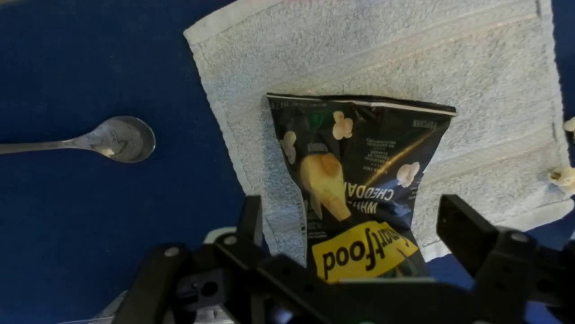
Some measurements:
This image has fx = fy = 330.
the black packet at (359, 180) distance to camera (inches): 8
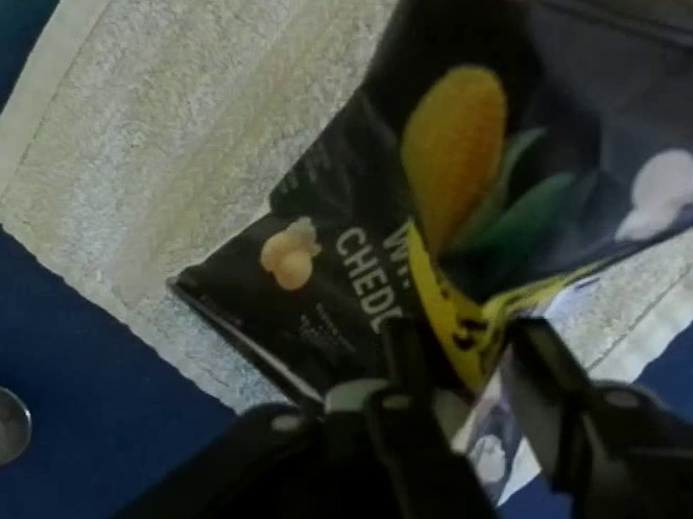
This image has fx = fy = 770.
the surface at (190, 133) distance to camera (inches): 10
